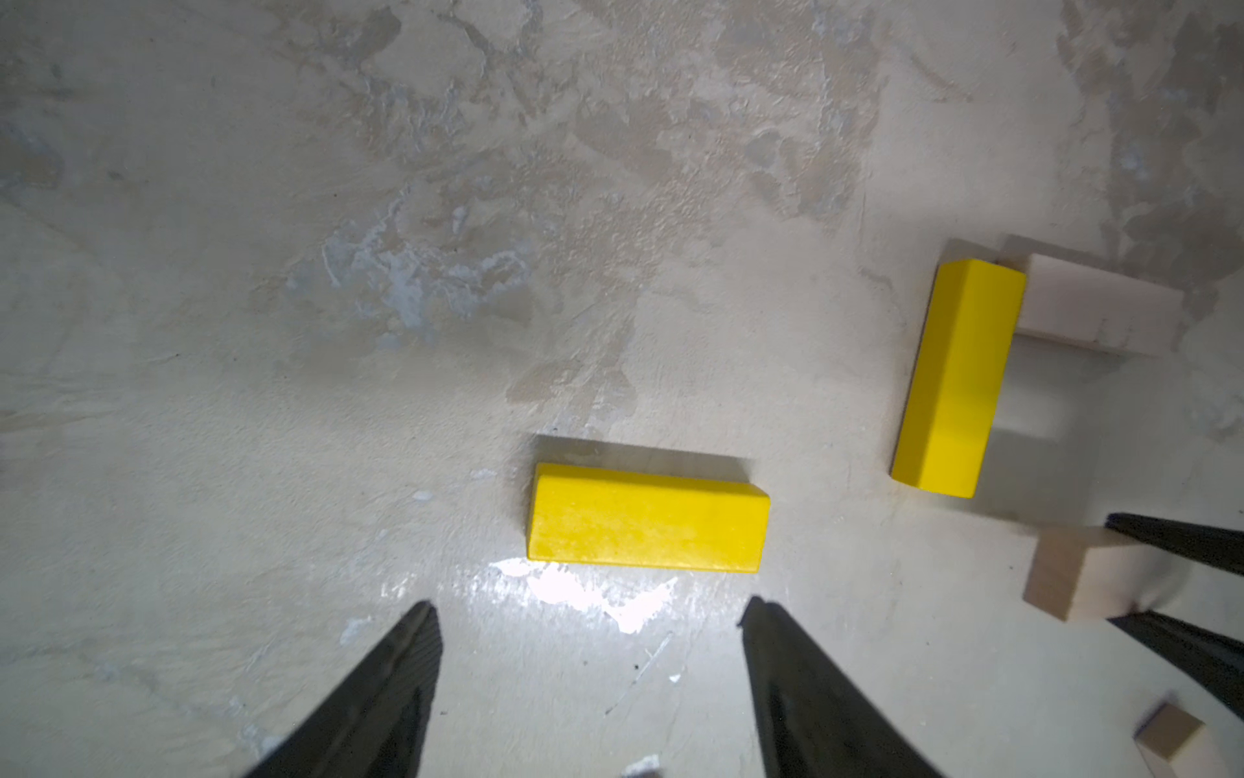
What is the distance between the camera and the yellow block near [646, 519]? That's 16.0 centimeters.
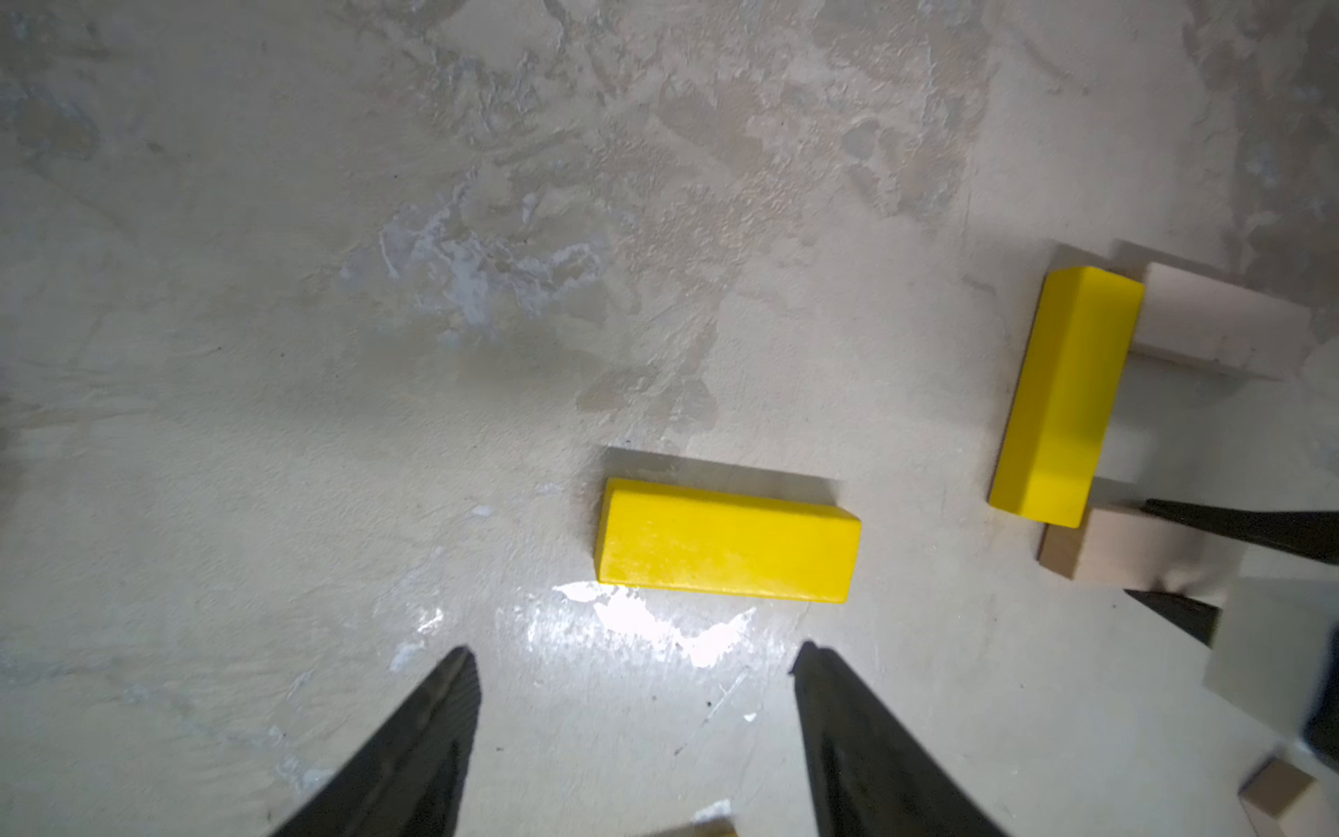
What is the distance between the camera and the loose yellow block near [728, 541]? That's 15.8 centimeters.
